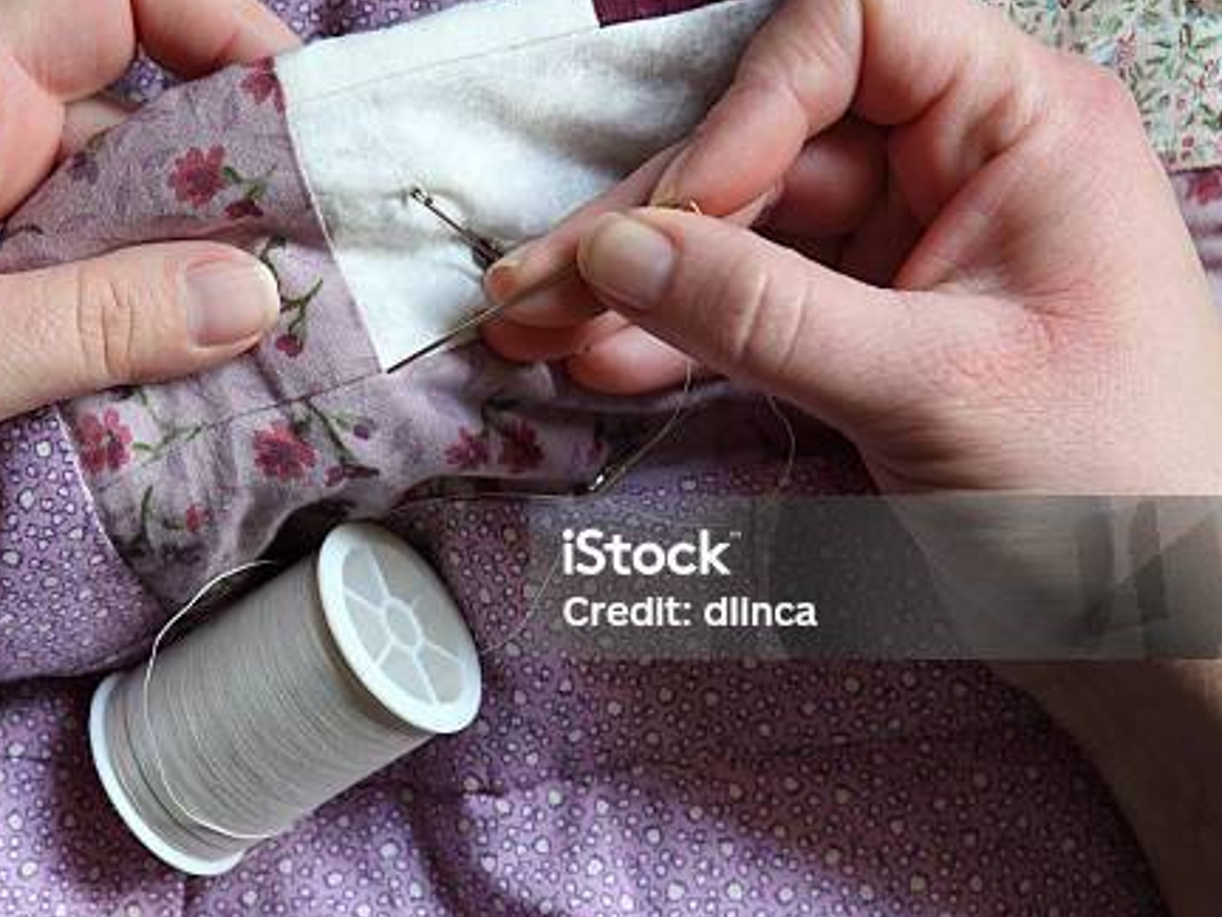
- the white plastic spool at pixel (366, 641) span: 5.7 centimetres
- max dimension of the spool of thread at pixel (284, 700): 5.6 centimetres
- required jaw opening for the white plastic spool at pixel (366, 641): 3.1 centimetres
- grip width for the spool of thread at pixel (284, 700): 3.1 centimetres
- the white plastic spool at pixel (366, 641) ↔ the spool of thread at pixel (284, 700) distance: 1.4 centimetres
